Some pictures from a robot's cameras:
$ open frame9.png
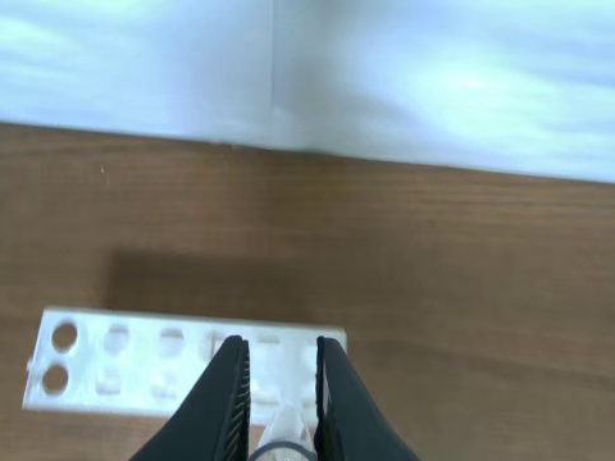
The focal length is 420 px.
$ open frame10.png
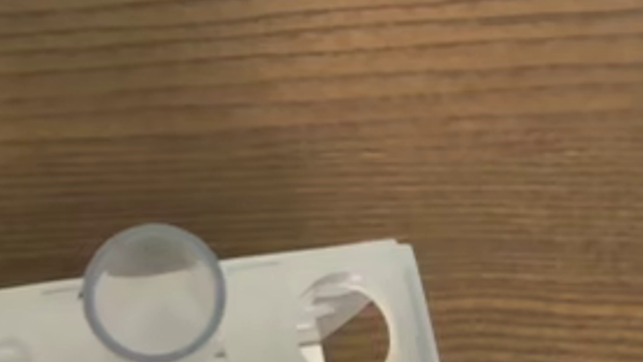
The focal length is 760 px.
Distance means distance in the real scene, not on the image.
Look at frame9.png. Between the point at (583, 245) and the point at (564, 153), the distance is 0.08 m.
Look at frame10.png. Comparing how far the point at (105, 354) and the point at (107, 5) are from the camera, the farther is the point at (107, 5).
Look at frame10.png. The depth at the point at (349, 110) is 0.26 m.
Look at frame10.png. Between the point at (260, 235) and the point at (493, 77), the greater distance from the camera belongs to the point at (493, 77).
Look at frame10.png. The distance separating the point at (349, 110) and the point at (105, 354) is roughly 0.15 m.
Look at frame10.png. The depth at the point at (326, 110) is 0.26 m.
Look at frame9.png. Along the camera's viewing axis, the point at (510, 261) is 0.37 m out.
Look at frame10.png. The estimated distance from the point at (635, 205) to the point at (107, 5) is 0.18 m.
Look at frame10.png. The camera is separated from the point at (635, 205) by 0.27 m.
